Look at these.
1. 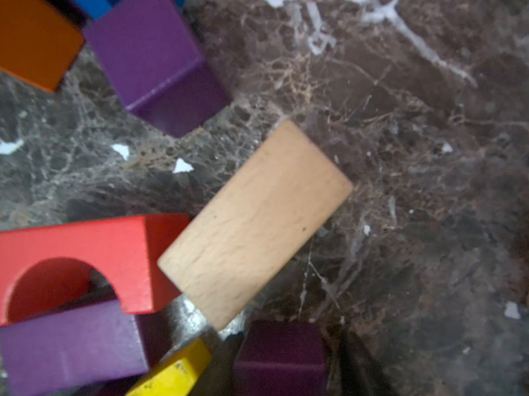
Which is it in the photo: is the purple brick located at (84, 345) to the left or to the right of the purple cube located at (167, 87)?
left
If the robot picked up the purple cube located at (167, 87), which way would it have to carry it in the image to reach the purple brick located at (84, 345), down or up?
down
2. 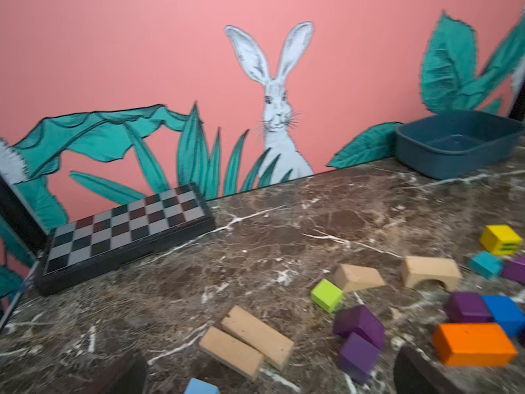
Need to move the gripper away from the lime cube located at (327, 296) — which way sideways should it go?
left
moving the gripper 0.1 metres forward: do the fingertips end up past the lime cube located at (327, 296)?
nope
